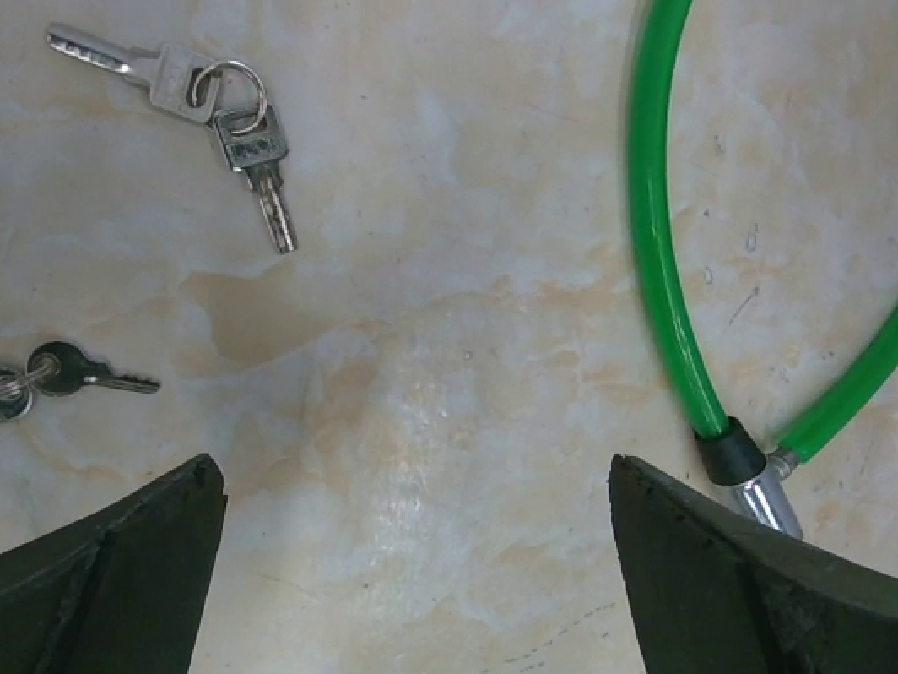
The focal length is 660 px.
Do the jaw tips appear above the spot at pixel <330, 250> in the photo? no
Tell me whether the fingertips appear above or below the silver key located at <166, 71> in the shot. below
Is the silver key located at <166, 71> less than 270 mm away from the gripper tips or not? yes
